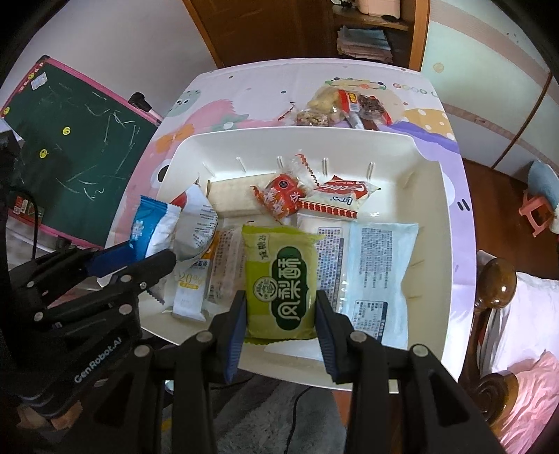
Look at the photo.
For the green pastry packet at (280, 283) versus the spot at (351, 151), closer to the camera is the green pastry packet at (280, 283).
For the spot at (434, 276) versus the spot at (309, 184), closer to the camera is the spot at (434, 276).
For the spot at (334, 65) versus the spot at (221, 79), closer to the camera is the spot at (334, 65).
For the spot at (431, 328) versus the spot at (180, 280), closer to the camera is the spot at (431, 328).
